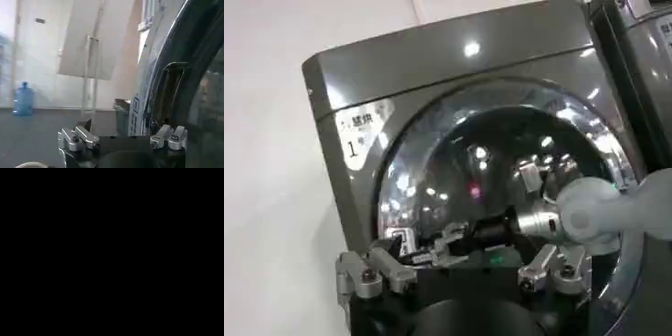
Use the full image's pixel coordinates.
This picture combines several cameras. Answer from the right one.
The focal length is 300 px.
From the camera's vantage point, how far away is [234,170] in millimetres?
1267

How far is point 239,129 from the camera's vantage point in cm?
131.2

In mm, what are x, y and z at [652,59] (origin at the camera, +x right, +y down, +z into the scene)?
(503, -269, 740)

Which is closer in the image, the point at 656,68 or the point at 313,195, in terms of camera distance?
the point at 656,68

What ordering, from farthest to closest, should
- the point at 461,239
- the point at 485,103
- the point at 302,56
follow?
1. the point at 302,56
2. the point at 485,103
3. the point at 461,239

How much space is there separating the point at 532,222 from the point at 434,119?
0.282 metres

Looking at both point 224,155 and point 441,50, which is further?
point 224,155

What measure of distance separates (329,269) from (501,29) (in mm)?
1082

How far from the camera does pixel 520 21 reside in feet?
2.279

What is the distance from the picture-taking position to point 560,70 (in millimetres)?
686

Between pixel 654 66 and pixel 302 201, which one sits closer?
pixel 654 66

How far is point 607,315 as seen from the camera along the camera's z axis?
0.600 m

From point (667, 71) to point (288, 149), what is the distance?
4.502 feet

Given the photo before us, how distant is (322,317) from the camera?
116.3 centimetres

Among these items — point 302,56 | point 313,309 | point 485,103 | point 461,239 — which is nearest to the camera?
point 461,239

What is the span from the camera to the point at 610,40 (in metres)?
0.787

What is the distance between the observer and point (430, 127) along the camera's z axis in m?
0.604

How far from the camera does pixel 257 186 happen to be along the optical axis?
4.135 feet

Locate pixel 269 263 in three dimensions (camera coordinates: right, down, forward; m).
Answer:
(-0.713, 0.382, 1.192)

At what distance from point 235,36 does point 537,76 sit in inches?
58.15

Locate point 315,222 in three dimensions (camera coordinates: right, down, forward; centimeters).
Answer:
(-55.4, 22.7, 125.2)

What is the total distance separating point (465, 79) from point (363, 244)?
400 millimetres

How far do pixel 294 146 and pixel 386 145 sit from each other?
2.977 ft
